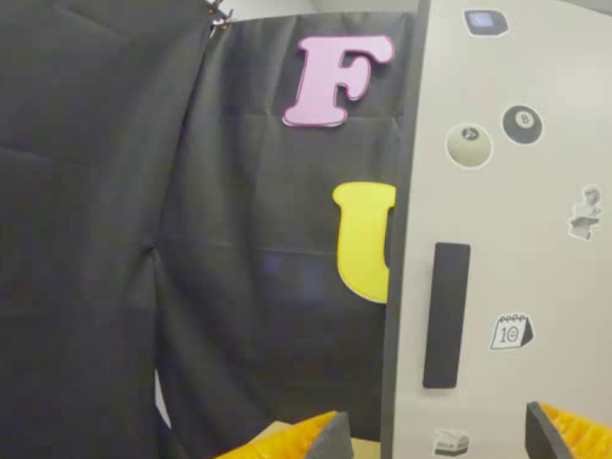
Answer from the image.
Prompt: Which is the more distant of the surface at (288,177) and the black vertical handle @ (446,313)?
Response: The surface at (288,177)

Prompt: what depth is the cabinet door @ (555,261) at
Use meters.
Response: 0.362 meters

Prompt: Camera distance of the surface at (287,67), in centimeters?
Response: 111.3 centimeters

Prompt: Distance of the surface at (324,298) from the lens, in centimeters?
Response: 95.8 centimeters

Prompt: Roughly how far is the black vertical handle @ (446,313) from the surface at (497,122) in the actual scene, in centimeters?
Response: 25.5 centimeters

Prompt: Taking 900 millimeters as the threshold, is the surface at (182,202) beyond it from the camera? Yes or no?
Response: Yes

